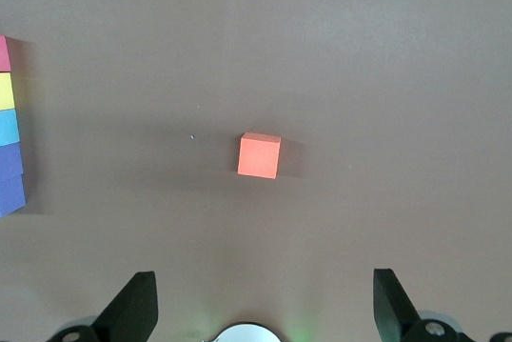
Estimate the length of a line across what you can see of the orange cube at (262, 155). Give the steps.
Actual size ~ 6.1 cm
Endpoints: (240, 153), (278, 157)
Size in pixels = sqrt((278 - 240)**2 + (157 - 153)**2) = 38 px
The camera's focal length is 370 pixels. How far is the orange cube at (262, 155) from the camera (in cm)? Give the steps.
Distance from the camera = focal length * actual size / size in pixels = 370 * 6.1 / 38 = 59.4 cm
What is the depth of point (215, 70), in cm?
62.3
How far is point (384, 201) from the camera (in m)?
0.663
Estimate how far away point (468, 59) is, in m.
0.608
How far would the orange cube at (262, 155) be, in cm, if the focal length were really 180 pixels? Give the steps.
Distance from the camera = focal length * actual size / size in pixels = 180 * 6.1 / 38 = 28.9 cm
